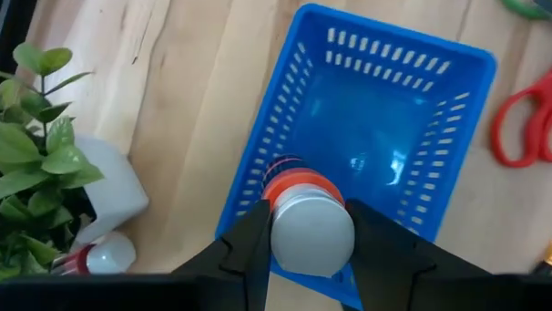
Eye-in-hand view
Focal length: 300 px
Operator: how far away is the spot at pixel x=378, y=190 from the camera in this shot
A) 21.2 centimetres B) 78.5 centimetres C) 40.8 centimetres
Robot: A
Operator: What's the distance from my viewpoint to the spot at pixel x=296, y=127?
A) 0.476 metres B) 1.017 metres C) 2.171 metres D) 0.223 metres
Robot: D
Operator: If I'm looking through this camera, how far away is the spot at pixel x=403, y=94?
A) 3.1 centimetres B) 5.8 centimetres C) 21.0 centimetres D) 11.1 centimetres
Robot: C
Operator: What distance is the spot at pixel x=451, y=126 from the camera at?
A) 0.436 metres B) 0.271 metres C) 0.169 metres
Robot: C
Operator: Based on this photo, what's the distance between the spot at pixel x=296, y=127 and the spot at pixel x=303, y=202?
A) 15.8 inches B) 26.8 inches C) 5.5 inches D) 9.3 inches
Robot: C
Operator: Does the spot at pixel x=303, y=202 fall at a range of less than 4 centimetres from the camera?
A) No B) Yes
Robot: A
